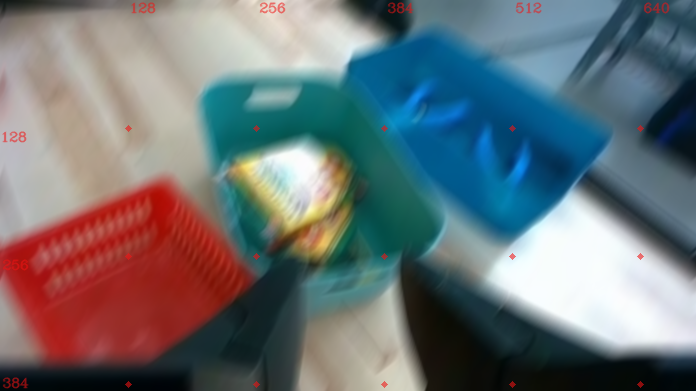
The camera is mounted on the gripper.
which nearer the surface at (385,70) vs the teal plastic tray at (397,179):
The teal plastic tray at (397,179)
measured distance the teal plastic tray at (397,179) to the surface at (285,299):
0.287 meters
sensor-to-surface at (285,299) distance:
0.078 meters
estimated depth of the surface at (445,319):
0.085 meters
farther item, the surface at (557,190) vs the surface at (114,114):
The surface at (557,190)
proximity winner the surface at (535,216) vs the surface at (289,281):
The surface at (289,281)
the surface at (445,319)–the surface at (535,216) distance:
0.348 meters
